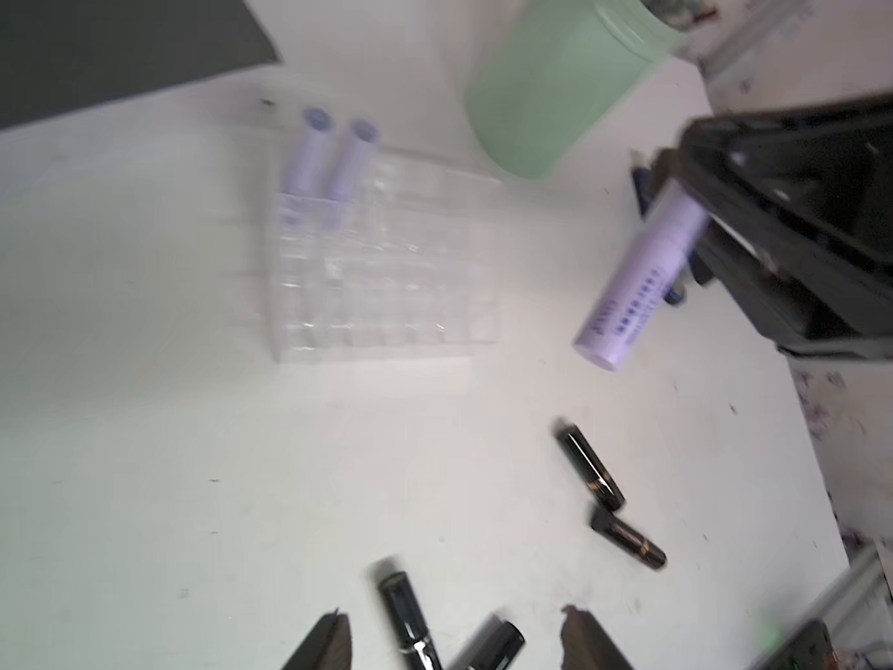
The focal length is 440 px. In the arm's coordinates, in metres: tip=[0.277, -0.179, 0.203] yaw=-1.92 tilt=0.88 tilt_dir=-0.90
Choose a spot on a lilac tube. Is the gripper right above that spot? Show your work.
Lilac tube: pixel (656, 258)
Spot straight below the gripper: (280, 550)
Error right in the image ≈ 0.065 m
Error up in the image ≈ 0.096 m
Image right, in the arm's axes = (cos(yaw), sin(yaw)) = (cos(-1.92), sin(-1.92)) = (-0.342, -0.940)
Image up, in the arm's axes = (-sin(yaw), cos(yaw)) = (0.940, -0.342)
Move = error right * image right + error up * image up = 0.065 * (-0.342, -0.940) + 0.096 * (0.940, -0.342) = (0.068, -0.094) m
Goal = tip + move = (0.277, -0.179) + (0.068, -0.094) = (0.345, -0.273) m
Distance to move = sqrt(0.068^2 + (-0.094)^2) = 0.116 m
Lined up (within 0.02 m)? 0.116 >= 0.02, so no
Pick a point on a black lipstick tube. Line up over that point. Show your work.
Black lipstick tube: pixel (417, 648)
Spot straight below the gripper: (280, 550)
Error right in the image ≈ 0.080 m
Error up in the image ≈ -0.055 m
Image right, in the arm's axes = (cos(yaw), sin(yaw)) = (cos(-1.92), sin(-1.92)) = (-0.342, -0.940)
Image up, in the arm's axes = (-sin(yaw), cos(yaw)) = (0.940, -0.342)
Move = error right * image right + error up * image up = 0.080 * (-0.342, -0.940) + (-0.055) * (0.940, -0.342) = (-0.079, -0.056) m
Goal = tip + move = (0.277, -0.179) + (-0.079, -0.056) = (0.198, -0.235) m
Distance to move = sqrt((-0.079)^2 + (-0.056)^2) = 0.097 m
Lined up before moving (within 0.02 m)? 0.097 >= 0.02, so no
